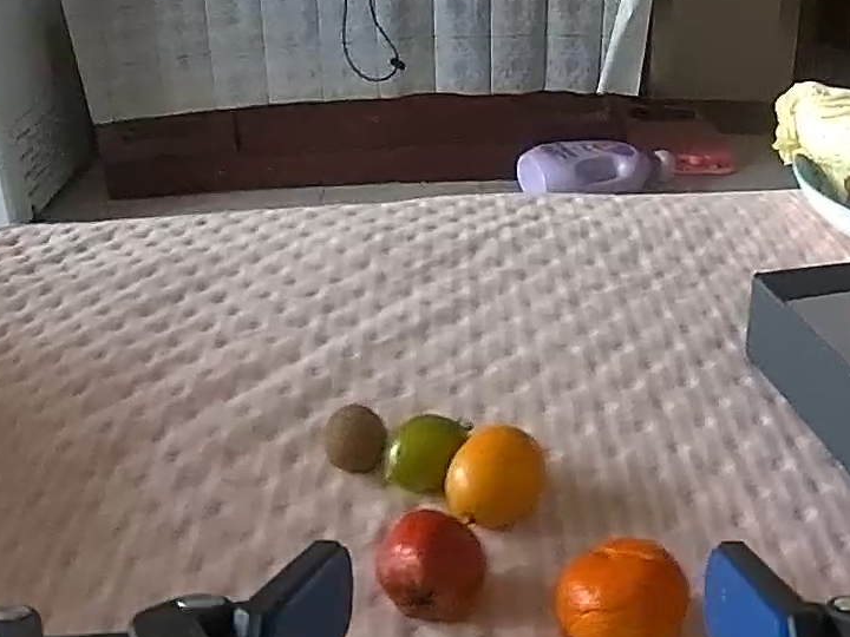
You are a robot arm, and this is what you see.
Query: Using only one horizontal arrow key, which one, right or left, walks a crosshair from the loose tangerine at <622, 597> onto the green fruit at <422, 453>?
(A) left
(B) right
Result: A
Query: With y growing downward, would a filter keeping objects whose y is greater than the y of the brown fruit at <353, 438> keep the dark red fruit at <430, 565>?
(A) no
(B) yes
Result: B
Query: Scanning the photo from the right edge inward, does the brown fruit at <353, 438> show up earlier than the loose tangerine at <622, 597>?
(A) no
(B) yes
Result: A
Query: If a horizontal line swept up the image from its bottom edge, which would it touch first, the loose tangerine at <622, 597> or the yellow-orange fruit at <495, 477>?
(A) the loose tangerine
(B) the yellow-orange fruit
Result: A
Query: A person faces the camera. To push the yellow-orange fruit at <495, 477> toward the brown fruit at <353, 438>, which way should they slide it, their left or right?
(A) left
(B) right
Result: B
